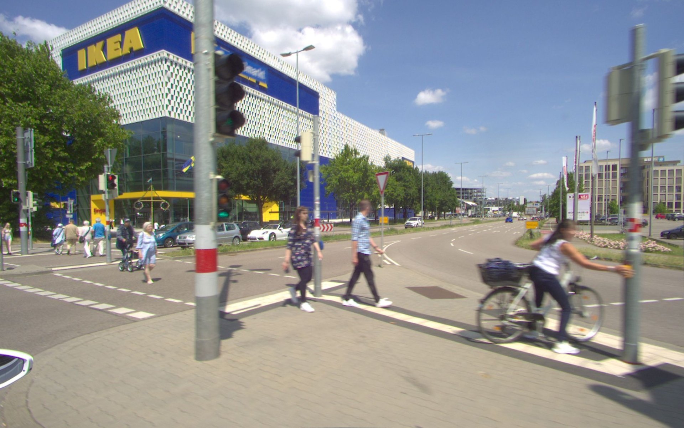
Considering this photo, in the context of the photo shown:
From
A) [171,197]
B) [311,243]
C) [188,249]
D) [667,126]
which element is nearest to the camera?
[667,126]

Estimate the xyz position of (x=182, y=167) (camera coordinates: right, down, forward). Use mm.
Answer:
(-20115, -6337, 43879)

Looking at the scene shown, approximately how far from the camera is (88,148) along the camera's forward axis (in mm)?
35370

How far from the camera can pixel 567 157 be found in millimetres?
55173

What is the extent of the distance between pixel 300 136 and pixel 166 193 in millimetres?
48339

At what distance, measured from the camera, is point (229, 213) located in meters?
3.73

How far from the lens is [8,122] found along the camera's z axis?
90.0 feet

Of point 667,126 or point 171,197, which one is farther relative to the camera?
point 171,197

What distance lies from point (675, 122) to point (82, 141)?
39.3 metres

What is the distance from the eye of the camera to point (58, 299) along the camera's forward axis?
6.75 metres

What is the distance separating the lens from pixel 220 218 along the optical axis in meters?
3.61

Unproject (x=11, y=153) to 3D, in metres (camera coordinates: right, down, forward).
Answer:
(-25.65, -4.97, 27.15)

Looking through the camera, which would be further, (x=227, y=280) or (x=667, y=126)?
(x=227, y=280)

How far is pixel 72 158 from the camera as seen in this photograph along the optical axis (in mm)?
31956

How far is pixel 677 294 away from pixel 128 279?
13269 millimetres

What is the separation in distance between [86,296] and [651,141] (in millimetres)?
9346

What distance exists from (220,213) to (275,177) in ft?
140

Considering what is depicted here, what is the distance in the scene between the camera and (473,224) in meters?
77.5

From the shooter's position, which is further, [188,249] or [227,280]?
[188,249]

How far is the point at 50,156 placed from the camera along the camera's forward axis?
29.6m

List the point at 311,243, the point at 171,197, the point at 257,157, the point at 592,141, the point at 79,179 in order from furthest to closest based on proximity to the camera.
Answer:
the point at 171,197 → the point at 257,157 → the point at 79,179 → the point at 592,141 → the point at 311,243

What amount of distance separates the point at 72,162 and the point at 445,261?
115ft

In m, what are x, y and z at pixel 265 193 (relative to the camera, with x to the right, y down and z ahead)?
(-9.41, -3.25, 43.10)
